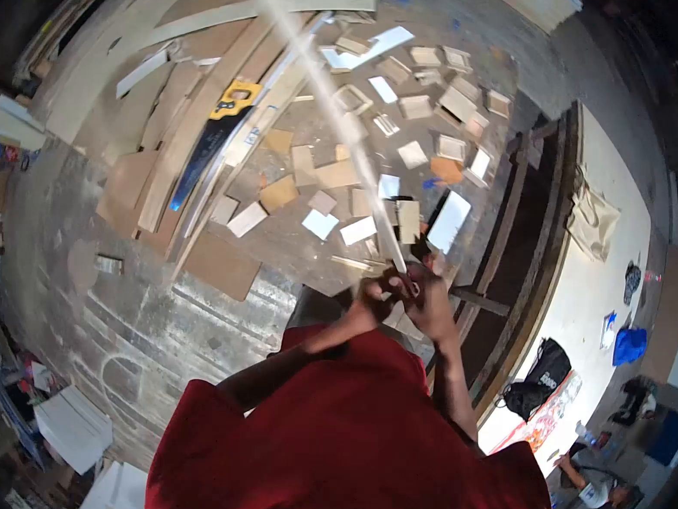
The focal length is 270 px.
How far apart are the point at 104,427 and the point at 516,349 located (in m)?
2.387

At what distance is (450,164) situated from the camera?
2.255ft

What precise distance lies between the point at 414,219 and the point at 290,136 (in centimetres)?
39.2

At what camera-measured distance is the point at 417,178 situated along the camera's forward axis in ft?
2.268

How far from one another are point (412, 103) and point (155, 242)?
139.6 centimetres

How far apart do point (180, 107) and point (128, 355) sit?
4.746ft

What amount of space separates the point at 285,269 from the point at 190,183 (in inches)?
13.31

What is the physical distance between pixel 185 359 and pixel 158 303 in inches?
14.24

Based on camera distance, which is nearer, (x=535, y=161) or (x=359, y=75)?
(x=359, y=75)

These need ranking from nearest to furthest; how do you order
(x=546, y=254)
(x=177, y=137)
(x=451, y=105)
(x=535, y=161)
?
1. (x=177, y=137)
2. (x=451, y=105)
3. (x=546, y=254)
4. (x=535, y=161)

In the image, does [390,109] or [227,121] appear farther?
[390,109]

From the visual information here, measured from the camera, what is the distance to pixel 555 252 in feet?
2.604

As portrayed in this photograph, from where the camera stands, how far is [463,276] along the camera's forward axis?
1.397 meters

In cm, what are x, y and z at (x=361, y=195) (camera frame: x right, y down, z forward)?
(5.7, -15.0, 67.4)

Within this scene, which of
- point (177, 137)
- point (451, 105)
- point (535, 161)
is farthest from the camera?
point (535, 161)

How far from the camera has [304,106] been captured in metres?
0.653

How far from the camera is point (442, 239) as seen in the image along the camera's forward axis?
67.5 cm

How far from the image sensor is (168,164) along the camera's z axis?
565 mm

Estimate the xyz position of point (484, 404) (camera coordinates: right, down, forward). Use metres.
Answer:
(0.559, 0.567, 0.786)

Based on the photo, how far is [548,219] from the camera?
92.1 cm

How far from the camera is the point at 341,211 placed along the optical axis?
670 millimetres

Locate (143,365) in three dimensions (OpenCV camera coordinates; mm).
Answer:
(-1193, 686, 1218)

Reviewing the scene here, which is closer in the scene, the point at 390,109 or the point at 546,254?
the point at 390,109
